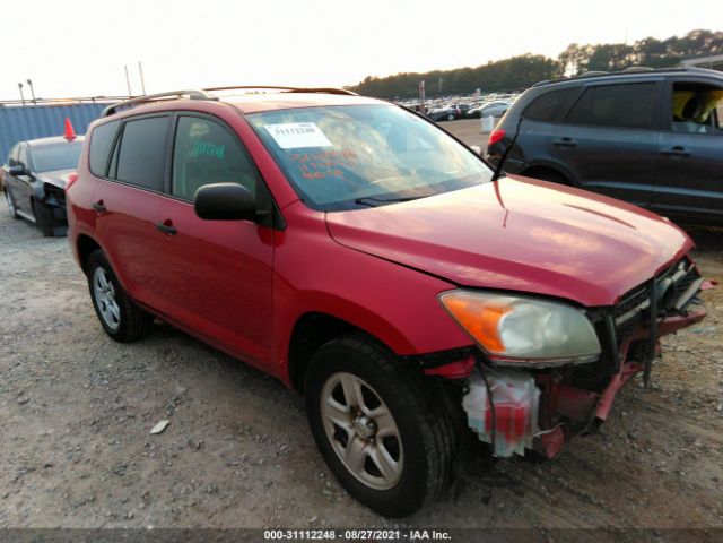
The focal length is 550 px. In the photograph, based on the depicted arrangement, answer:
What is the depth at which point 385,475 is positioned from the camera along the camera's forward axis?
226 centimetres

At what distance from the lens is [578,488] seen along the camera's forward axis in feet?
8.04

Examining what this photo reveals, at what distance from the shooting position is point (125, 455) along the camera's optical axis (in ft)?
9.58

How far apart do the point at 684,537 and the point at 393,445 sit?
3.88 ft

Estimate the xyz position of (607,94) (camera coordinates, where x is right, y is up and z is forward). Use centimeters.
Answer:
(254, 183, 568)

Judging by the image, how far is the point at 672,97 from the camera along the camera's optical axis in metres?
5.35

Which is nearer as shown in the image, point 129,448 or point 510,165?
point 129,448

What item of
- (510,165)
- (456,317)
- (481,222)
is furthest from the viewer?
(510,165)

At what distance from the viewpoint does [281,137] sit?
2803mm

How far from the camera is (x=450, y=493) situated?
2.44 m

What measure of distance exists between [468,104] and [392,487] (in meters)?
51.8

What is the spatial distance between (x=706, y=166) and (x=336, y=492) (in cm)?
464

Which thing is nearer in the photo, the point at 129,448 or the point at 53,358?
the point at 129,448

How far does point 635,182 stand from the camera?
547cm

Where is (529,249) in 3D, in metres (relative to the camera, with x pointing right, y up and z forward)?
(0.64, 0.08, 2.10)

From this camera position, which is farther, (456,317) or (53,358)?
(53,358)

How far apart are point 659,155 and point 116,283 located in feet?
16.4

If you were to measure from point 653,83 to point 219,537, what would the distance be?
5513 millimetres

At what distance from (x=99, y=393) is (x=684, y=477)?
3359 millimetres

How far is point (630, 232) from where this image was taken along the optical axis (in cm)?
243

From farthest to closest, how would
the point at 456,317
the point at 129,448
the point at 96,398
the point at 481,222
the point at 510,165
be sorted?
1. the point at 510,165
2. the point at 96,398
3. the point at 129,448
4. the point at 481,222
5. the point at 456,317

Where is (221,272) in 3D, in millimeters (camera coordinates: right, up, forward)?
(-725, -3, 2854)

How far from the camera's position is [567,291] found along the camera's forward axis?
1888mm
